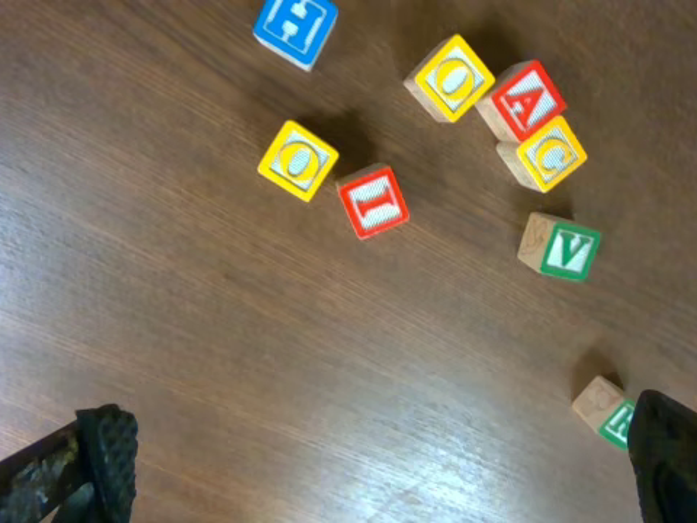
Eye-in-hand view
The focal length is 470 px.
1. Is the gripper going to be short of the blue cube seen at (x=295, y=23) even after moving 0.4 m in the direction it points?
No
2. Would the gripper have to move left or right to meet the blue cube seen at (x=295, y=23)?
Left
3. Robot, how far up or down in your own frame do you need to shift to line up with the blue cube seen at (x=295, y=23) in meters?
Up: 0.076 m
